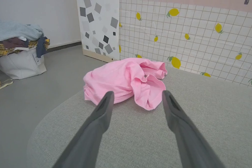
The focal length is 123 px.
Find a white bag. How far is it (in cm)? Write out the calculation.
Position in the image: (21, 66)
Opposite edges: (18, 53), (24, 78)
Span in pixels = sqrt((24 - 18)**2 + (78 - 53)**2) = 26 px
Physical span ~ 21.2 cm
Depth = focal length * physical span / span in pixels = 123 * 21.2 / 26 = 100.3 cm
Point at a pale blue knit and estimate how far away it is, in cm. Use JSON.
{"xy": [11, 30], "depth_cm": 86.4}
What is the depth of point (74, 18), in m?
1.65
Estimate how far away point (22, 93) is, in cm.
90.2
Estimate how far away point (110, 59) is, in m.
1.33
